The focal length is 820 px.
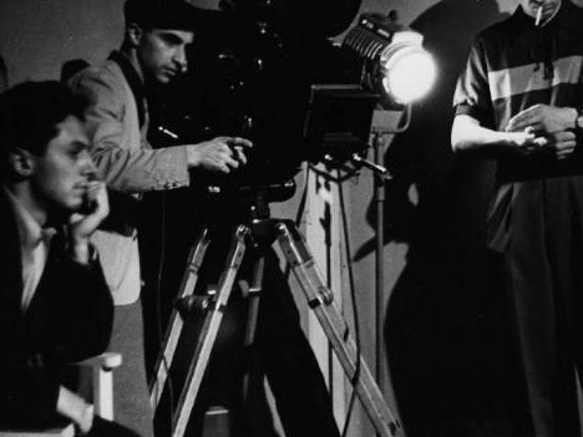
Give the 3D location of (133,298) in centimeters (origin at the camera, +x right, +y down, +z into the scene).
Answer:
(-40, 20, 207)

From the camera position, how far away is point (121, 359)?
1962 mm

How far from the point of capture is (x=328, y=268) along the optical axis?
2.61m

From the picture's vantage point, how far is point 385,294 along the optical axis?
263 centimetres

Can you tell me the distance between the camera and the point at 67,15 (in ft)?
6.18

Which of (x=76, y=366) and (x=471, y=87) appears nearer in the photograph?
(x=76, y=366)

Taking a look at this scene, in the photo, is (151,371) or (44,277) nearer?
(44,277)

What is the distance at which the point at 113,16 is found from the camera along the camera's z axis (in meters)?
2.02

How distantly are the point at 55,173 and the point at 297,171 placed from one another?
60 cm

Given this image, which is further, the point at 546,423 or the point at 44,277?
the point at 546,423

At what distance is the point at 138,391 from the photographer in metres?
2.04

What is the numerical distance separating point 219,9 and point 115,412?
1.12m

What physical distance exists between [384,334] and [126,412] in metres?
0.94

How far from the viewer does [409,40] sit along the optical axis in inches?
73.7

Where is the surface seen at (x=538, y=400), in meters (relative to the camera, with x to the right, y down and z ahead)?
(0.64, 0.47, 2.14)

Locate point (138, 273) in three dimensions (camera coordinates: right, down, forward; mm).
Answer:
(-389, 139, 2088)

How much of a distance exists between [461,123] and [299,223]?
0.59 m

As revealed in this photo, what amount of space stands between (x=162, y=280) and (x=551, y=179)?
1.08 meters

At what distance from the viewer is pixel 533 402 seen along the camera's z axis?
2136 mm

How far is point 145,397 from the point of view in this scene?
205 centimetres

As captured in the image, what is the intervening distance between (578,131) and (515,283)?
0.42 m
